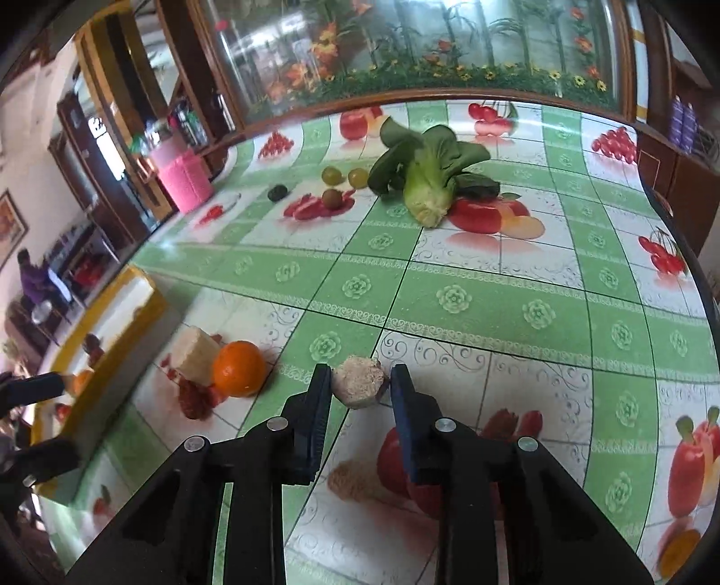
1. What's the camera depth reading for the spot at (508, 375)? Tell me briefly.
The depth is 13.0 cm.
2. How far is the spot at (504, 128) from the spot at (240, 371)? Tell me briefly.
About 39.8 cm, straight-line.
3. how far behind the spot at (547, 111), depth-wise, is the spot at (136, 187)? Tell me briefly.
142.1 cm farther.
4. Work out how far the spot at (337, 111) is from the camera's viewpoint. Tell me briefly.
94.0 cm, roughly.
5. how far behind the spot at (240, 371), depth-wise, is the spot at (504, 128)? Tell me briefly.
13.6 cm farther.
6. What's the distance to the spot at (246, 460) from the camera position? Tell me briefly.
Maybe 6.1 cm.
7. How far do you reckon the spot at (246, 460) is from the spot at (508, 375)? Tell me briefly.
approx 13.1 cm
